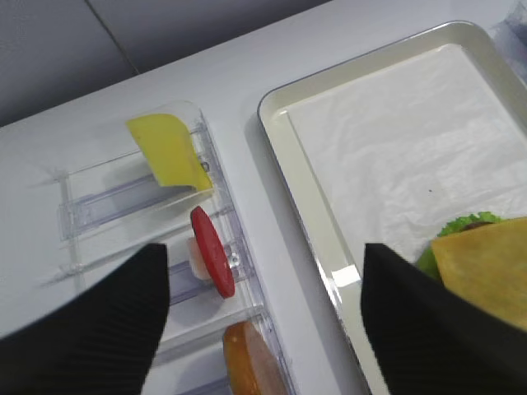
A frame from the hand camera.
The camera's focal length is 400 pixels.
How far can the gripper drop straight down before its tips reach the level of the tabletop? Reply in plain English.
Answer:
The fingertips are 26.5 cm off the tabletop.
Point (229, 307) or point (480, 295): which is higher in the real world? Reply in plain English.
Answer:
Of point (229, 307) and point (480, 295), point (480, 295) is higher.
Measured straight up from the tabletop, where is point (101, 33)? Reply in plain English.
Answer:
Measured up from the tabletop, point (101, 33) is at 4.3 cm.
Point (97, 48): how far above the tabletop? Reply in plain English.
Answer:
Relative to the tabletop, the height of point (97, 48) is 2.7 cm.
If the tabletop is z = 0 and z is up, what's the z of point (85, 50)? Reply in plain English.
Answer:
Relative to the tabletop, the height of point (85, 50) is 3.1 cm.
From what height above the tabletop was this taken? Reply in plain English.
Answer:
The camera is 38.6 cm above the tabletop.
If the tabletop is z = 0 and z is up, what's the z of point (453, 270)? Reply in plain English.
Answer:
Relative to the tabletop, the height of point (453, 270) is 4.8 cm.
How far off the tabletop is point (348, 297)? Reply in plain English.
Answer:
Relative to the tabletop, the height of point (348, 297) is 0.0 cm.
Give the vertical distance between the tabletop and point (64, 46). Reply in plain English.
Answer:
Point (64, 46) is 4.6 cm above the tabletop.
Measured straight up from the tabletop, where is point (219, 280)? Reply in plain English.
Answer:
Point (219, 280) is 6.4 cm above the tabletop.
